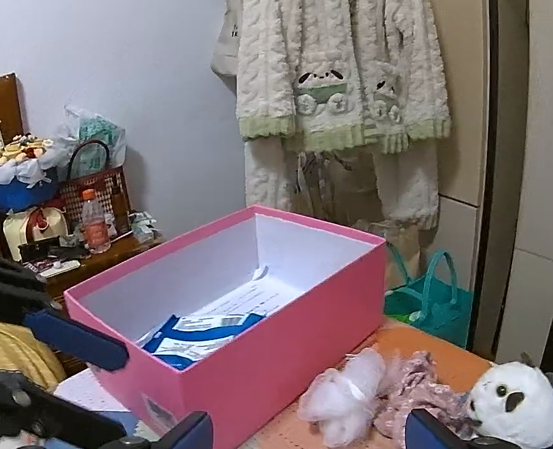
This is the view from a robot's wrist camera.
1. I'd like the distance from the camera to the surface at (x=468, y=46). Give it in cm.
112.3
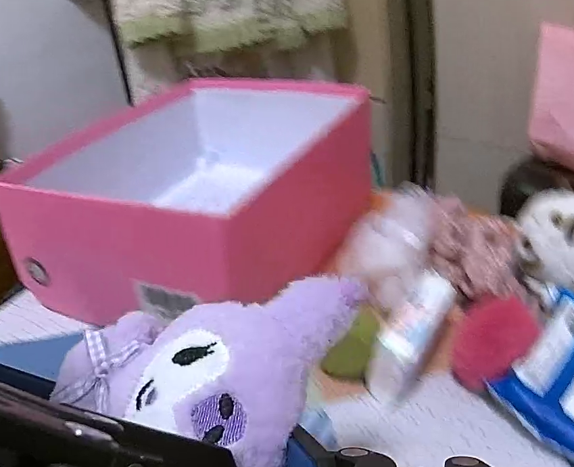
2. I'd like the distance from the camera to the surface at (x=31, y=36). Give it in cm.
127.6
